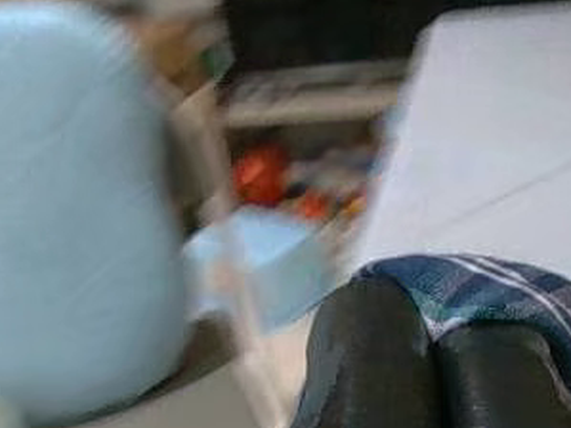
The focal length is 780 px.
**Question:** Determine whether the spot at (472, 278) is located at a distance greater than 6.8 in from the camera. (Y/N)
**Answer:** N

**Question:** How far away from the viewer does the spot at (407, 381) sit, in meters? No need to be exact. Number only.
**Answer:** 0.07

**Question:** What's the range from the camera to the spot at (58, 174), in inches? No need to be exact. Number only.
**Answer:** 36

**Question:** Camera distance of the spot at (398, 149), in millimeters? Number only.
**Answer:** 525

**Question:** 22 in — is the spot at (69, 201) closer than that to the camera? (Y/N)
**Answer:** N

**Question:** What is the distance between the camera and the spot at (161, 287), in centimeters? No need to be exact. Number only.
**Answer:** 90

